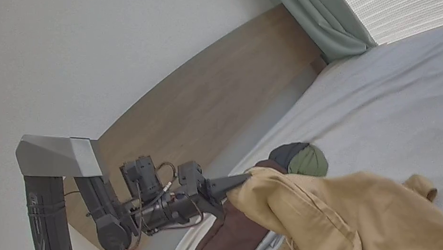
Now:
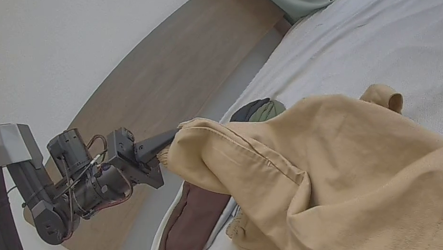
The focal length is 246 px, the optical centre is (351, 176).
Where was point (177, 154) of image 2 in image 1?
[250, 198]
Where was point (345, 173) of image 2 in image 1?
[389, 239]
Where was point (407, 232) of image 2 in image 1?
out of view
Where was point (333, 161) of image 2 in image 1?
[380, 229]
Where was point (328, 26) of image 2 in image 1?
[365, 80]
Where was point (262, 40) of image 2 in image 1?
[298, 75]
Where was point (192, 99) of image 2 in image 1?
[229, 122]
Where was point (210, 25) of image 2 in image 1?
[253, 55]
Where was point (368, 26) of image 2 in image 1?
[404, 93]
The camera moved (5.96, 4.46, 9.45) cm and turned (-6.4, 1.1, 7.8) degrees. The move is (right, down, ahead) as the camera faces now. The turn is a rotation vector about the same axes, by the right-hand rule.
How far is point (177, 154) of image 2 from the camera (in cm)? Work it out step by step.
In image 1: (250, 198)
Lens distortion: too large to triangulate
Estimated depth ≈ 28.2 cm
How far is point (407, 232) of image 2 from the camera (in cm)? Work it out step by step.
In image 1: out of view, so can't triangulate
Estimated depth ≈ 12.9 cm
